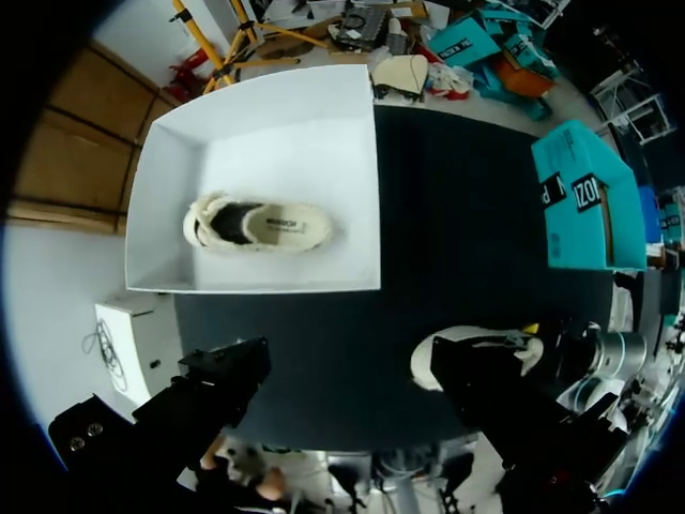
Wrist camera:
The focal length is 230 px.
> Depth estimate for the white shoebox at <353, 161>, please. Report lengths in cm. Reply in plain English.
The distance from the camera to the white shoebox at <353, 161> is 35.0 cm.
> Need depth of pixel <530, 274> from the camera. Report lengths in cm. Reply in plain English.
Pixel <530, 274> is at a depth of 33.7 cm.
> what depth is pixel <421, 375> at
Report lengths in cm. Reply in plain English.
Along the camera's viewing axis, pixel <421, 375> is 30.4 cm out.
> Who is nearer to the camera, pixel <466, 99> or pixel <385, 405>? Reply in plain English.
Between pixel <466, 99> and pixel <385, 405>, the one closer to the camera is pixel <385, 405>.
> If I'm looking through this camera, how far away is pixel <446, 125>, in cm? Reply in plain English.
In this image, the depth of pixel <446, 125> is roughly 34.8 cm.
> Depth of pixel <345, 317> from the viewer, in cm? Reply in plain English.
Pixel <345, 317> sits 34.9 cm from the camera.
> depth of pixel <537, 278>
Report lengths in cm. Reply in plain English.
Along the camera's viewing axis, pixel <537, 278> is 33.6 cm out.
